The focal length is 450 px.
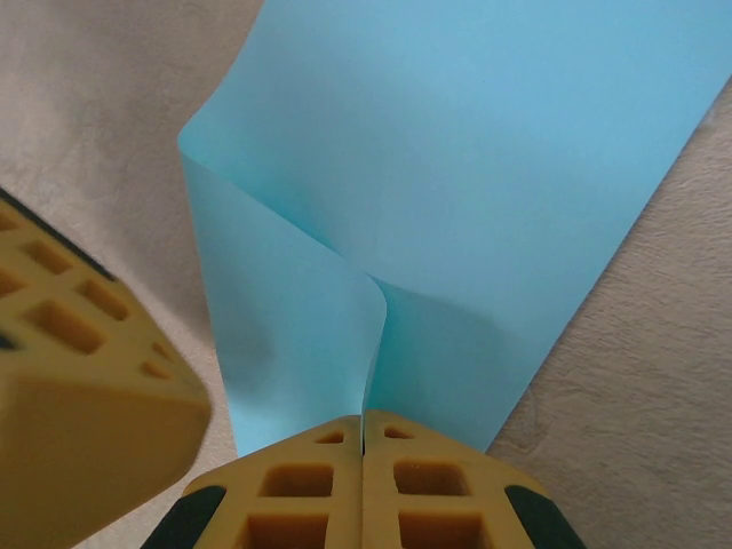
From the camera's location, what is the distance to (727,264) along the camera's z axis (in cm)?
6.8

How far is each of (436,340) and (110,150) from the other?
12.1cm

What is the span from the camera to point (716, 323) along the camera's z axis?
6.9cm

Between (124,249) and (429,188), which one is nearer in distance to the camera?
(429,188)

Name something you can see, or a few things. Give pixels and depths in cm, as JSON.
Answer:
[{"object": "blue paper", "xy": [458, 170], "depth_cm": 8.7}]

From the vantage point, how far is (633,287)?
74mm

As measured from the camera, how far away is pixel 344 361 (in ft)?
0.320

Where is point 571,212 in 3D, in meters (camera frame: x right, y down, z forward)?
(0.036, -0.010, 0.078)

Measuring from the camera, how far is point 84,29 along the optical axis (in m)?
0.151

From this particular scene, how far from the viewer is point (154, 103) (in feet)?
0.435

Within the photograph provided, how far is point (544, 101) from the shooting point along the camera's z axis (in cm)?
8.0

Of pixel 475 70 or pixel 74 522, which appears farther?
pixel 475 70

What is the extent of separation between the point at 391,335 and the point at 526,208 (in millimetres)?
36

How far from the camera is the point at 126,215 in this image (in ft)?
0.452

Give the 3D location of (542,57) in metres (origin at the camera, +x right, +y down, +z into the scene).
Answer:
(0.032, -0.039, 0.081)

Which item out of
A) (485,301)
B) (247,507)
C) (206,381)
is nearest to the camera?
(247,507)

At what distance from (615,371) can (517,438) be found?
0.069 feet

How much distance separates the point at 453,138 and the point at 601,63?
1.08 inches
